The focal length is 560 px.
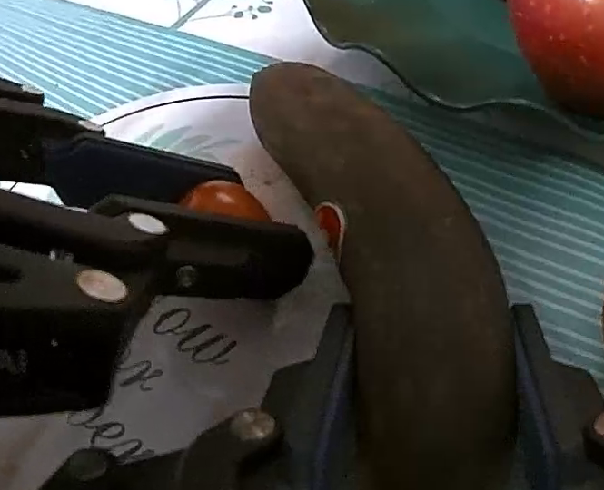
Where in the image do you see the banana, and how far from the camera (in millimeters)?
(411, 278), 106 millimeters

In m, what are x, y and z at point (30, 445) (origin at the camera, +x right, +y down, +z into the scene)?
(-0.081, 0.059, 0.140)

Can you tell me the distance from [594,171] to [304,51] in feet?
0.38

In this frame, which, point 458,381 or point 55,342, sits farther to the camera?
point 458,381

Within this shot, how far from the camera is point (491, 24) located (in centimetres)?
18.0

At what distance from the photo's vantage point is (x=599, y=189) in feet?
0.46

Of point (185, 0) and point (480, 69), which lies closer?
point (480, 69)

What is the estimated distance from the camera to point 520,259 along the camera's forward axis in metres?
0.14

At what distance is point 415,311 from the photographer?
10.2 cm

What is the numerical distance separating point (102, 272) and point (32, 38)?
249mm

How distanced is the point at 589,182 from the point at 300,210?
0.276ft

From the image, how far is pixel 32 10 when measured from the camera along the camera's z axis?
0.940 ft

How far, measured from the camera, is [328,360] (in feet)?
0.33

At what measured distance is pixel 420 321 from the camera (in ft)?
0.33

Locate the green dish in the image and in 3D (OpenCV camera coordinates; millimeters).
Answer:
(393, 24), at (30, -76, 178)

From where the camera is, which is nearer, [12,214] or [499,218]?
[12,214]

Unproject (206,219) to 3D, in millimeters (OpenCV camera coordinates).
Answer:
(-20, -5, 115)

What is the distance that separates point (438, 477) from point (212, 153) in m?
0.13

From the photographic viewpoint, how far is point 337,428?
89mm

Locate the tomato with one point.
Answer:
(221,200)
